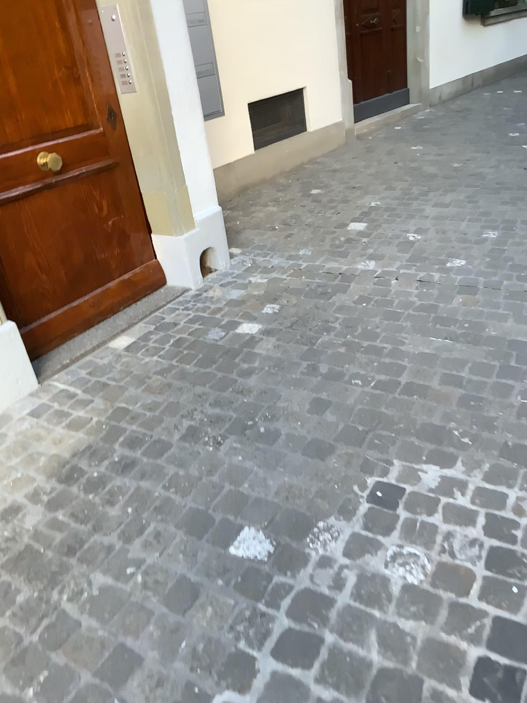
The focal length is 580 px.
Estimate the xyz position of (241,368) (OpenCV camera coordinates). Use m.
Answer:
(-0.09, 0.10, 2.42)

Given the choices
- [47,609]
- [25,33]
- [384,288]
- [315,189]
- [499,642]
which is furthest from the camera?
[315,189]

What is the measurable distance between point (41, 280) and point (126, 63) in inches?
42.0

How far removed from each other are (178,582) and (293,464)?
0.53m

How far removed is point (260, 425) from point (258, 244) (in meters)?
1.82

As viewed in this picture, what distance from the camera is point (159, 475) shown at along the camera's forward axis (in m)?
1.91

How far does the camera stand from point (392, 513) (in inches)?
64.7

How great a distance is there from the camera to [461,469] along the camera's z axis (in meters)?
1.75

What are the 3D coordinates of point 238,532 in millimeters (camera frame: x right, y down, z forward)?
(-66, 532, 1648)

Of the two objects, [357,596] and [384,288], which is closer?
[357,596]

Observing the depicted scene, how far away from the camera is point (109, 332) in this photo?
112 inches

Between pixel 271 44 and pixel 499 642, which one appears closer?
pixel 499 642

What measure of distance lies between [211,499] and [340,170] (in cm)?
364

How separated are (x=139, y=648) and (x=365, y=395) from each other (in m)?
1.15

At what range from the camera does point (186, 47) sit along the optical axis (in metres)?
2.94

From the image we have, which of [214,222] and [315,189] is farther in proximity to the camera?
[315,189]

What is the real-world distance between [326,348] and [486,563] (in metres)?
1.18

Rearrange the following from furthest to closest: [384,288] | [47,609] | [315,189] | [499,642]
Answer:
[315,189]
[384,288]
[47,609]
[499,642]

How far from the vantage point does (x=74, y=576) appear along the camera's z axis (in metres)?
1.59

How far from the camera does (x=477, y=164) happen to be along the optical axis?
459cm

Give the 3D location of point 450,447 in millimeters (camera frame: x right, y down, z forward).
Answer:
(594, 328, 1849)

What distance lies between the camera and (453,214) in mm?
3699

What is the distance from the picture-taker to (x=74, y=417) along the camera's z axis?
226 centimetres
